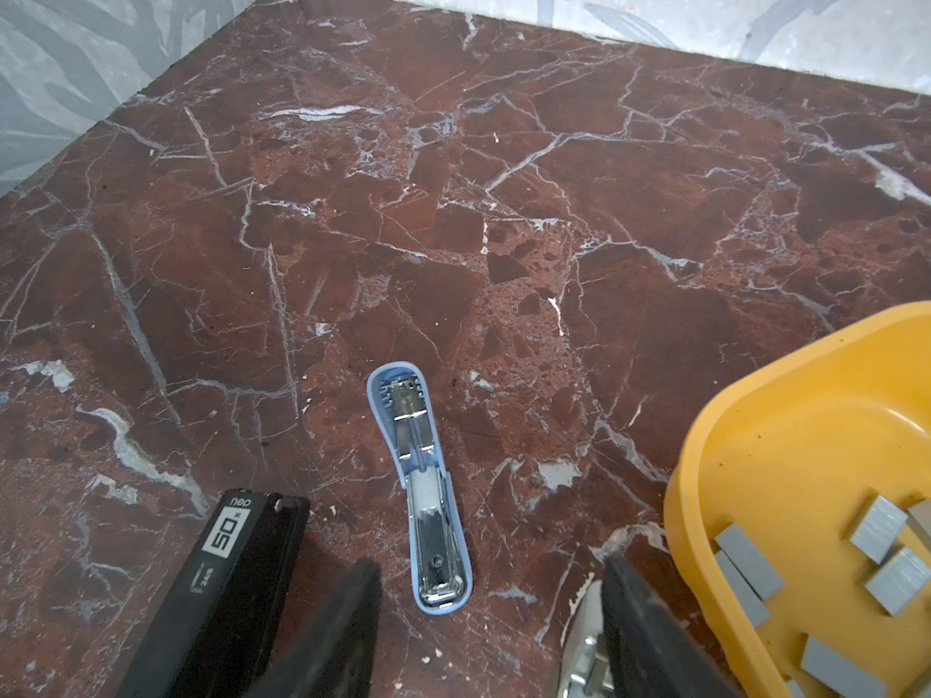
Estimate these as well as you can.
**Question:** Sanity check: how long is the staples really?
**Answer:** 0.026 meters end to end.

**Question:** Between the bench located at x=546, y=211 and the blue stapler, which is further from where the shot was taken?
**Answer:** The bench, it's more distant.

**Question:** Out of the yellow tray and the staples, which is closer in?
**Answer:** The staples, I think.

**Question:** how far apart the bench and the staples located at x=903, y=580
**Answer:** It's about 0.257 meters.

